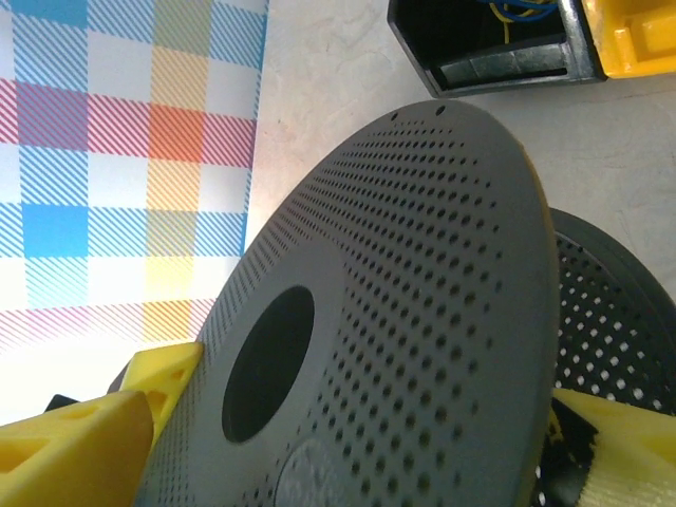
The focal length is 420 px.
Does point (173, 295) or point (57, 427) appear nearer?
point (57, 427)

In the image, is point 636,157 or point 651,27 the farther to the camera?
point 636,157

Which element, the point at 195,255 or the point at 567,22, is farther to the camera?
the point at 195,255

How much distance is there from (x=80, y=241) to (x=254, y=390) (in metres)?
0.66

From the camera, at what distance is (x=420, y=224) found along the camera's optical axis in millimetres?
102

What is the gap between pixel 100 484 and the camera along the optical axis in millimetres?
76

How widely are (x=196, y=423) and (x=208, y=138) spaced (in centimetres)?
65.7

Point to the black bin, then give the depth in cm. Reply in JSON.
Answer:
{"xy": [496, 63], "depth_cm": 24.1}

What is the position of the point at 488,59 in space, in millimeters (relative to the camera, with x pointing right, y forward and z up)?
(92, 243, 115)

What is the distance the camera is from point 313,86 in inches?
20.71

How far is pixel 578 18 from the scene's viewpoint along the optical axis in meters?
0.18

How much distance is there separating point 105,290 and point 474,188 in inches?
30.33

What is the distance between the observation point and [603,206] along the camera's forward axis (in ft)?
0.75

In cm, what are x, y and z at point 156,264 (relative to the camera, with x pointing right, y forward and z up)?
(-32.1, 75.2, -1.8)

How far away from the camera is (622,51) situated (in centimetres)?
18.4

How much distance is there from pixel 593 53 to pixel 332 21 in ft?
1.18

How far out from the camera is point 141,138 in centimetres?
67.8

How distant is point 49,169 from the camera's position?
629mm
